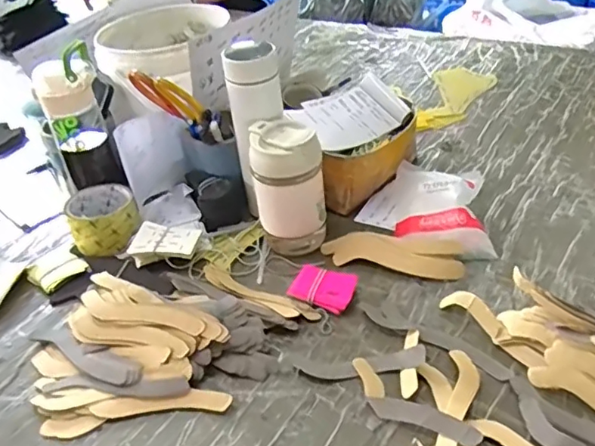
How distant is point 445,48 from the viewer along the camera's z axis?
1162 mm

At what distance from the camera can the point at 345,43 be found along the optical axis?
1.225 metres

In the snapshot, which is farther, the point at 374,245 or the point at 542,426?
the point at 374,245

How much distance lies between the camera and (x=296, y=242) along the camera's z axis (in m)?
0.696

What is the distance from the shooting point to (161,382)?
0.546 m

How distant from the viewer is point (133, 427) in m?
0.521

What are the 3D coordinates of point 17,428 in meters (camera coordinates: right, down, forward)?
(-0.267, 0.196, 0.532)

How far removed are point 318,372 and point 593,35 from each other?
1.261 metres

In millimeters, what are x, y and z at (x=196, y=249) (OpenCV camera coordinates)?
(-127, 33, 702)

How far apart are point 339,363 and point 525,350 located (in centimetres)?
18.1

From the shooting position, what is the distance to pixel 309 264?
0.659m

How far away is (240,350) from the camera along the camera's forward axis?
567mm

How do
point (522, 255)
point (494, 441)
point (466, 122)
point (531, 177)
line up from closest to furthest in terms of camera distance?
point (494, 441)
point (522, 255)
point (531, 177)
point (466, 122)

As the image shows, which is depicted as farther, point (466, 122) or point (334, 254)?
point (466, 122)

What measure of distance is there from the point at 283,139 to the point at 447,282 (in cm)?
24.7

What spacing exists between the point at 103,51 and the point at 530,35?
1.089m

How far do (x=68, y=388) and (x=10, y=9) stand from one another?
1133 mm

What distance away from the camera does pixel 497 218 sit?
707 mm

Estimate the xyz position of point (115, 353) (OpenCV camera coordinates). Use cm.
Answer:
(-18.9, 13.5, 57.9)

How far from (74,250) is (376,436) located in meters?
0.475

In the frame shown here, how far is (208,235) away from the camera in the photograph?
72.1 cm

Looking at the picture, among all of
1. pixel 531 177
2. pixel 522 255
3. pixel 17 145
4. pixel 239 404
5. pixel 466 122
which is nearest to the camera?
pixel 239 404

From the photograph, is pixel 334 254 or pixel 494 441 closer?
pixel 494 441
